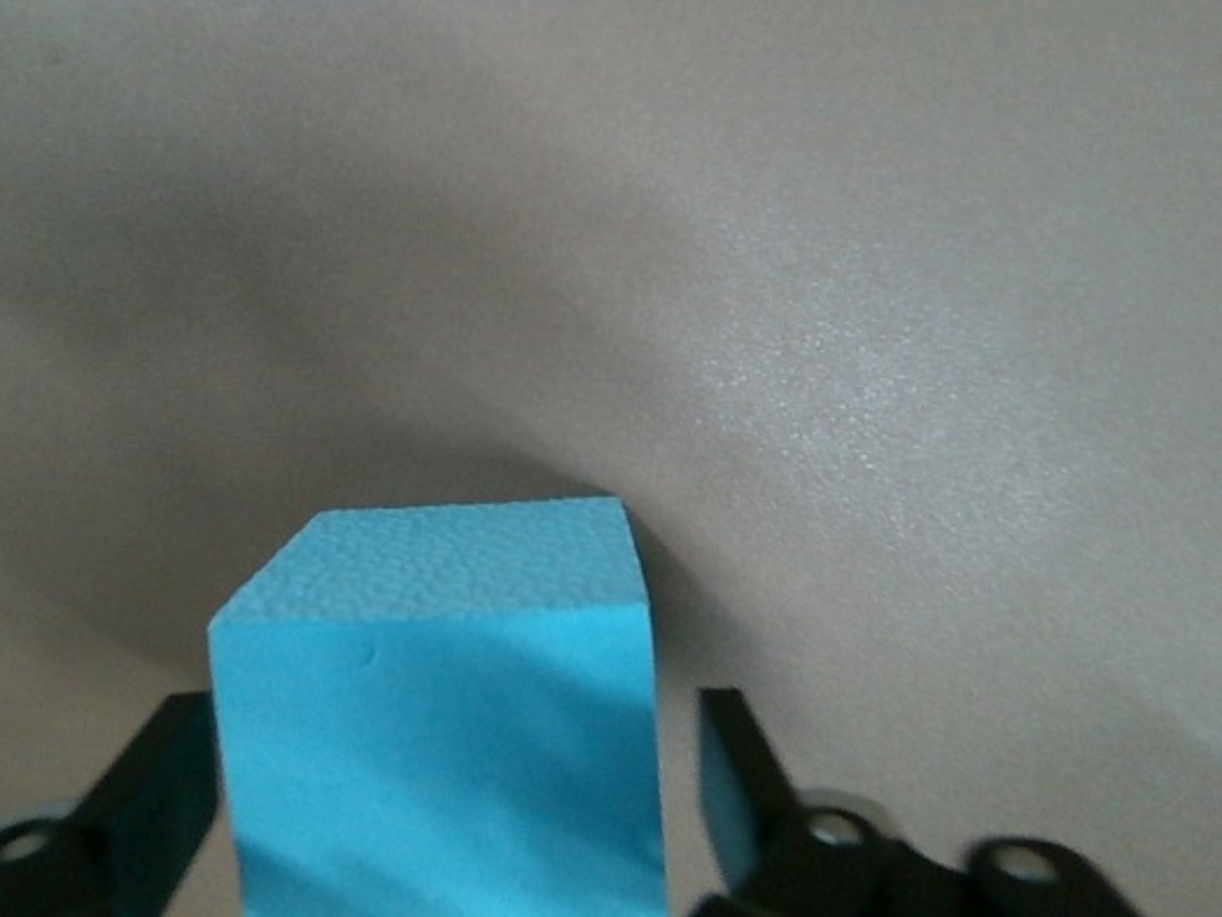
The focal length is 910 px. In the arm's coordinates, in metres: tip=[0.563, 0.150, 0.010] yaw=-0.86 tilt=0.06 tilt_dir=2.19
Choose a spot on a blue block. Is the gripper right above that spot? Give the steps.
Blue block: at (432, 670)
Spot straight below the gripper: (458, 710)
Offset right in the image ≈ 0.003 m
Offset up in the image ≈ 0.028 m
Image right, in the arm's axes = (cos(yaw), sin(yaw)) = (cos(-0.86), sin(-0.86)) = (0.652, -0.758)
Image up, in the arm's axes = (-sin(yaw), cos(yaw)) = (0.758, 0.652)
Move = offset right · image right + offset up · image up = 0.003 · (0.652, -0.758) + 0.028 · (0.758, 0.652) = (0.023, 0.016) m
Goal = tip + move = (0.563, 0.150) + (0.023, 0.016) = (0.586, 0.166) m
Distance to move = √(0.023² + 0.016²) = 0.028 m
Lined up (within 0.02 m)? 0.028 ≥ 0.02, so no
